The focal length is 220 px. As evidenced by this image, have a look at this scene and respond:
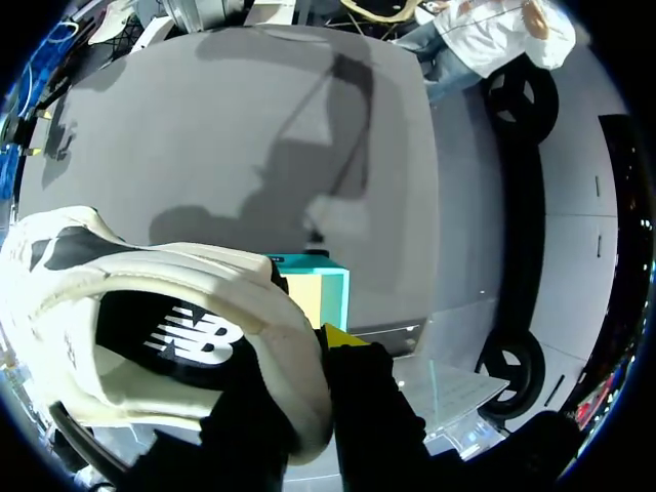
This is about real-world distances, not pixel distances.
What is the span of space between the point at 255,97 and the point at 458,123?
1.834m

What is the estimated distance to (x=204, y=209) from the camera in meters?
0.366

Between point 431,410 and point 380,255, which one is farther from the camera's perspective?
point 380,255

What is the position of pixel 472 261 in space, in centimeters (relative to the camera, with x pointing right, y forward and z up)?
(124.8, 148.1, -13.7)

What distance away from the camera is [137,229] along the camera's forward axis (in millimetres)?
335

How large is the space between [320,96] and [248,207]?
28.3 centimetres

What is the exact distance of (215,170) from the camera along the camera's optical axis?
0.364 meters

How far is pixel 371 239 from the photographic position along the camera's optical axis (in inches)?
17.07

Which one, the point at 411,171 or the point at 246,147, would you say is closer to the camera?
the point at 246,147

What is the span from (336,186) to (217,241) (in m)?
0.251

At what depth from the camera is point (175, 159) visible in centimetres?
34.3

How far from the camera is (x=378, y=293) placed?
44.6cm

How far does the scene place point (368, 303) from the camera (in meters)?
0.444

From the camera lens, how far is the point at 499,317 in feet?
5.396

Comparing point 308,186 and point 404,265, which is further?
point 404,265

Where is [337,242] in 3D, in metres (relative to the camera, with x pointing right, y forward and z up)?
(0.032, 0.420, 0.006)

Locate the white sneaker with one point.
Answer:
(154, 318)

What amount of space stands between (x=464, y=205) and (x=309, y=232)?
1.569 m
